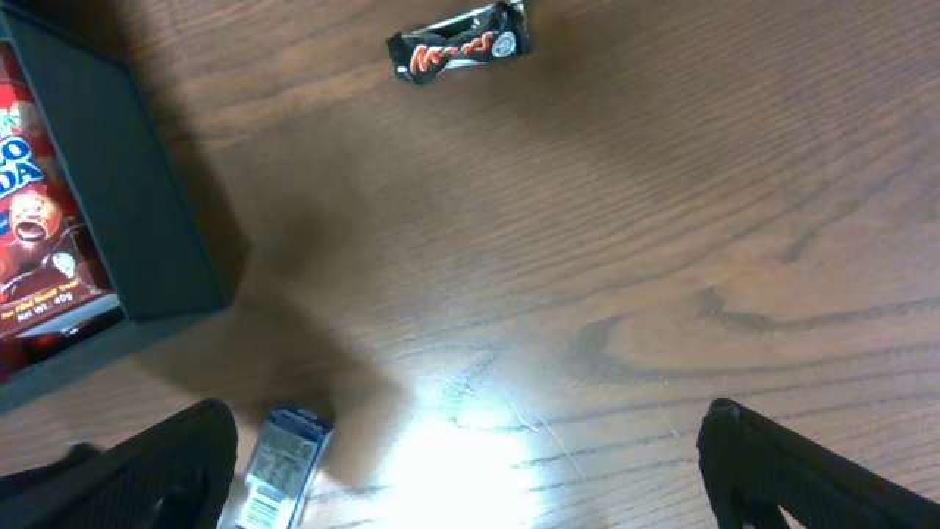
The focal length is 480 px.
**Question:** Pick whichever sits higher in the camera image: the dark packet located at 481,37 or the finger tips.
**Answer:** The dark packet located at 481,37.

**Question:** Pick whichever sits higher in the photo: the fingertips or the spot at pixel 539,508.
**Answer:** The fingertips.

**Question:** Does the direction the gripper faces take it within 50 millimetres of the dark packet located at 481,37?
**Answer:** Nope.

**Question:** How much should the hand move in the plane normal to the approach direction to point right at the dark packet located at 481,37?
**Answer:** 7 millimetres to the right / 75 millimetres up.

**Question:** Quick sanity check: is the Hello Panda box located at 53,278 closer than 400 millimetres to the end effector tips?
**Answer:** Yep.

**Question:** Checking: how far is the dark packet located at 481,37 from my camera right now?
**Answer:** 269 millimetres.

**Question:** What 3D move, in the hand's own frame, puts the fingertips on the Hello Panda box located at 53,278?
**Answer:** 206 millimetres to the left / 34 millimetres down / 137 millimetres forward.

